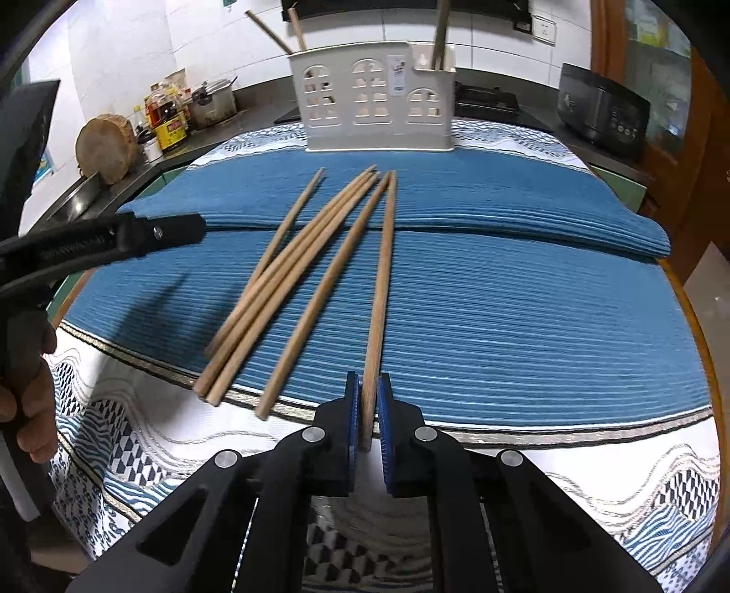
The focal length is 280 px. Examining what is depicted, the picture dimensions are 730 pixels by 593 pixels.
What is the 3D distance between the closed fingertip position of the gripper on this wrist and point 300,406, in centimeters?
3.4

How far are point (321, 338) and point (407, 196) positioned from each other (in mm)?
145

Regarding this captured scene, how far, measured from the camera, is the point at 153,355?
0.155 m

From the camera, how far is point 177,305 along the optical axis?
0.599 feet

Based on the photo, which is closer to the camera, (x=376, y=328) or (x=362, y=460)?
(x=362, y=460)

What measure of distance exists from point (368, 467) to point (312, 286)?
0.114m

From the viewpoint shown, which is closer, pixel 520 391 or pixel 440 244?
pixel 520 391

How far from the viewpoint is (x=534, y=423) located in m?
0.110

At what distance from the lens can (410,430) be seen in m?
0.083

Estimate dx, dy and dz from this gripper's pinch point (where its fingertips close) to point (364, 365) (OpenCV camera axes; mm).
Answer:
(-1, -10, 7)

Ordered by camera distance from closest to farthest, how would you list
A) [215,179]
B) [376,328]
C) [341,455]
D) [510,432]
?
[341,455]
[510,432]
[376,328]
[215,179]

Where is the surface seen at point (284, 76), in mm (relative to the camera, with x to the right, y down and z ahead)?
(-325, -960, 818)

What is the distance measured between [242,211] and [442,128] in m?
0.241

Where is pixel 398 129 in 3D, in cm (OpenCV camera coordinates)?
(4.1, -21.3, 27.9)

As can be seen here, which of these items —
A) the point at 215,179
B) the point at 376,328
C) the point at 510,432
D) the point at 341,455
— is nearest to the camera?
the point at 341,455

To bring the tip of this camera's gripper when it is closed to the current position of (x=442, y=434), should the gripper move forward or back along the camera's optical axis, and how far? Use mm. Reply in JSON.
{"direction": "back", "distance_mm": 51}

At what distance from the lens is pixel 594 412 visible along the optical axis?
0.344 feet

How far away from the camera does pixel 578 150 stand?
17.82 inches

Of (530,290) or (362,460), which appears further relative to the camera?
(530,290)

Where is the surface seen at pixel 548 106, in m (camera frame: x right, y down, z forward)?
(0.729, -0.805, 0.704)

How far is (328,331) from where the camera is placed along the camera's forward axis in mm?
156

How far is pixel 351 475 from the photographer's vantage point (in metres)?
0.070

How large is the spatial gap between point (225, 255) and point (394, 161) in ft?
0.668

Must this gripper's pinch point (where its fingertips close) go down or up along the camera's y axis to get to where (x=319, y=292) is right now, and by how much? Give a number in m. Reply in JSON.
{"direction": "up", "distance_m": 0.047}

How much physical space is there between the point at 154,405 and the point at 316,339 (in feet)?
0.375

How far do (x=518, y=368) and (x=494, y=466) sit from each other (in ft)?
0.263

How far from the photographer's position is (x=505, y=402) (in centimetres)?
11.9
